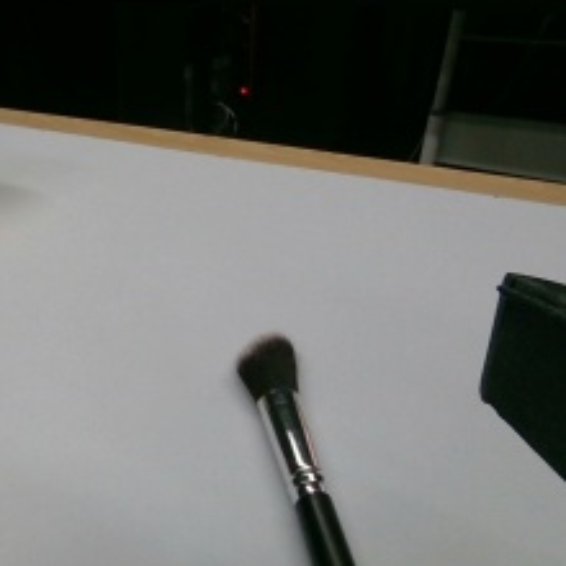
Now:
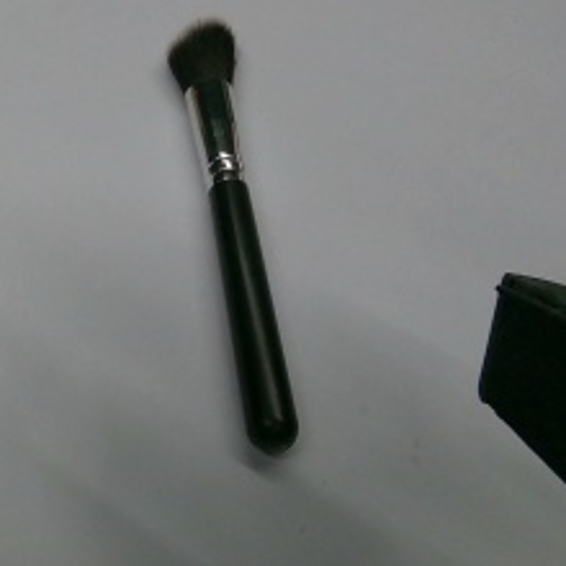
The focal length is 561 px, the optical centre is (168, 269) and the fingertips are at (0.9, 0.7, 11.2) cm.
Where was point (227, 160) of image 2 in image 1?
[309, 473]
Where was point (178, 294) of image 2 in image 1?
out of view
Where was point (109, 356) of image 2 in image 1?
out of view
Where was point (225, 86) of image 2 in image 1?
[292, 395]
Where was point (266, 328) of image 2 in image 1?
out of view
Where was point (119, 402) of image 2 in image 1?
out of view
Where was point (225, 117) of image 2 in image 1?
[298, 426]
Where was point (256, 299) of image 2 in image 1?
out of view
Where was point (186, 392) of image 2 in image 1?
out of view
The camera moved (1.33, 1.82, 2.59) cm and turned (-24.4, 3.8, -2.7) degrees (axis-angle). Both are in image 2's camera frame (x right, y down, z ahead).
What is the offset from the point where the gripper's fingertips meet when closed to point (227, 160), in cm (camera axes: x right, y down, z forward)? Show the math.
Match in image 1: (309, 473)
Lens distortion: small
Without the rotation = (309, 473) rotated by (24.4, -3.8, 2.7) degrees = (259, 230)
Parallax in y = 230 - 160 = 70 px
Pixels from centre = 230 - 269 = -39 px
Depth = (focal length · move down - pixels from centre · move ahead) / parallax = (561 · 1.82 - (-39) · 2.59) / 70 = (1021.02 - (-101.01)) / 70 = 1122.03 / 70 = 16.0 cm
Right of the camera = (x - centre x) · depth / focal length = (227 - 168) · 16.0 / 561 = 1.7 cm
Down from the camera = (y - centre y) · depth / focal length = (160 - 269) · 16.0 / 561 = -3.1 cm
Offset = (right, down, depth) - fingertips = (1.7, -3.1, 16.0) - (0.9, 0.7, 11.2) = (0.8, -3.8, 4.8) cm
Between the fingers? no
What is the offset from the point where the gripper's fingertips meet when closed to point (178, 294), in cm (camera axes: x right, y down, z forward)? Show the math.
Match in image 1: out of view, so can't triangulate
Depth ≈ 15.0 cm
Right of the camera = (x - centre x) · depth / focal length = (178 - 168) · 15.0 / 561 = 0.3 cm
Down from the camera = (y - centre y) · depth / focal length = (294 - 269) · 15.0 / 561 = 0.7 cm
Offset = (right, down, depth) - fingertips = (0.3, 0.7, 15.0) - (0.9, 0.7, 11.2) = (-0.6, 0.0, 3.8) cm
Between the fingers? no
